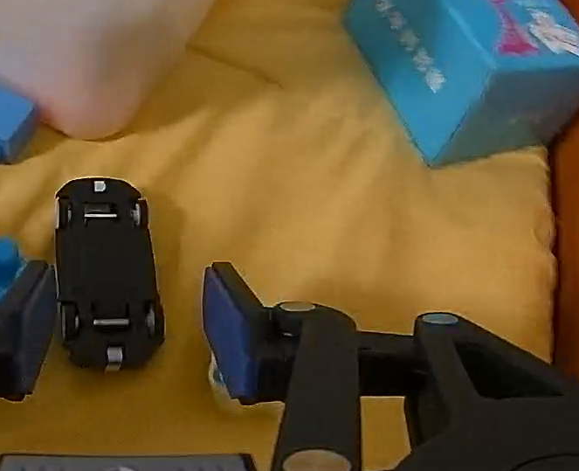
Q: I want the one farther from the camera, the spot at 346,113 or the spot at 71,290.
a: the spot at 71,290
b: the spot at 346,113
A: b: the spot at 346,113
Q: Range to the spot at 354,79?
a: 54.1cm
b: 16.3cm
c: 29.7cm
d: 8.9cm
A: c: 29.7cm
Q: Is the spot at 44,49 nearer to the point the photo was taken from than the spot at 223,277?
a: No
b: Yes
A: a: No
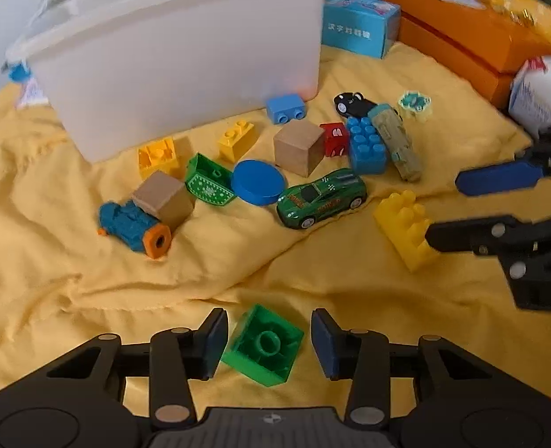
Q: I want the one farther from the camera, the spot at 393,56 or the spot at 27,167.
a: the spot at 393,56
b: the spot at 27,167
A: a: the spot at 393,56
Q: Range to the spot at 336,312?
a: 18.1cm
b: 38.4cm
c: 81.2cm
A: a: 18.1cm
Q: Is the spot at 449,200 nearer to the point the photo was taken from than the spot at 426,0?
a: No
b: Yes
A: b: Yes
